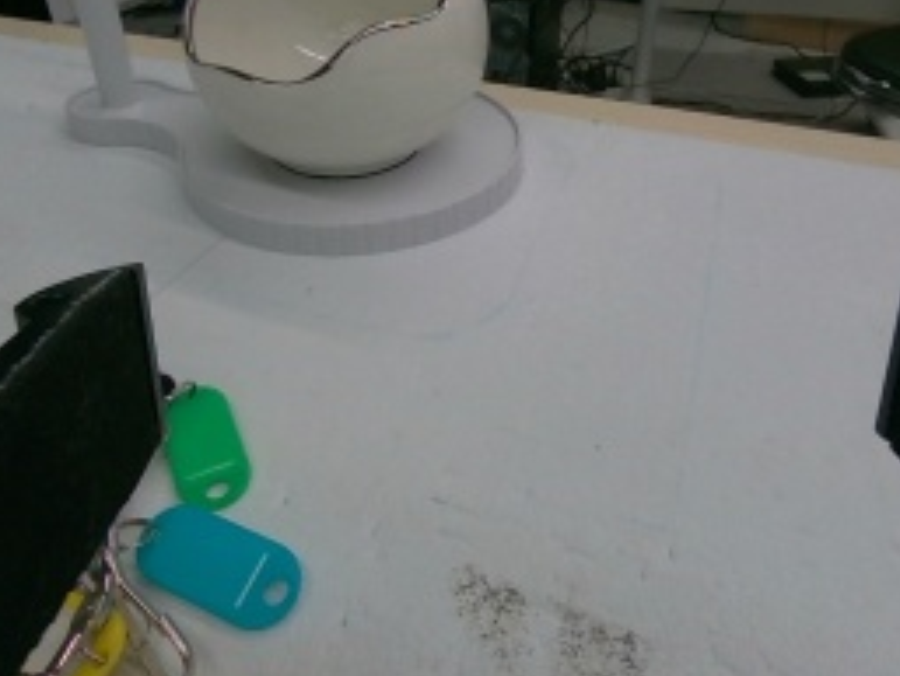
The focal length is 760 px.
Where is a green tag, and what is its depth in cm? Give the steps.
Position in the image: (204, 446)
Opposite edges: (170, 459), (239, 435)
Span in pixels = √((239 - 170)² + (459 - 435)²) = 73 px
True span ≈ 2.1 cm
Distance from the camera = focal length · true span / span in pixels = 760 · 2.1 / 73 = 21.9 cm
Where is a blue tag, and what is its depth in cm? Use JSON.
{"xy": [211, 562], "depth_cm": 19.4}
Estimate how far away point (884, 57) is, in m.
1.013
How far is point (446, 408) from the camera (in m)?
0.248
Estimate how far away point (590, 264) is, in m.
0.311
